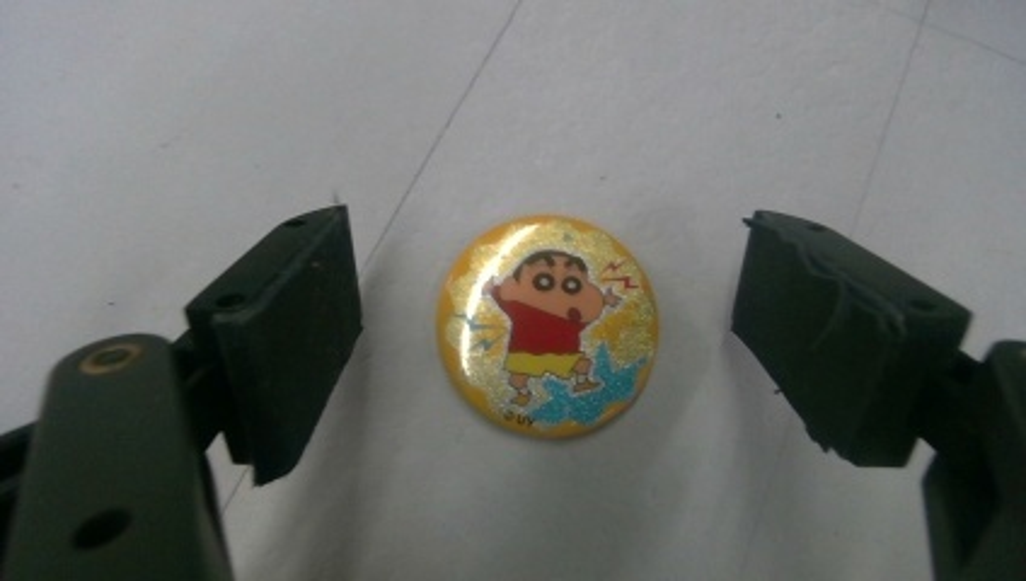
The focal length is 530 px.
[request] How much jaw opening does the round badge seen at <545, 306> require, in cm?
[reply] 4.3 cm
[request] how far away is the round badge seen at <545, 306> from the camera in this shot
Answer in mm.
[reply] 103 mm
